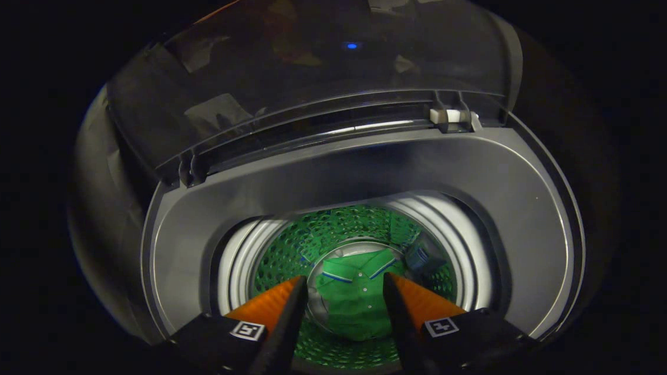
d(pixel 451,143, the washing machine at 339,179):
100mm
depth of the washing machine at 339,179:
158mm
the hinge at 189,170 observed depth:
148mm
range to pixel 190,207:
158mm
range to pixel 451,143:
125mm
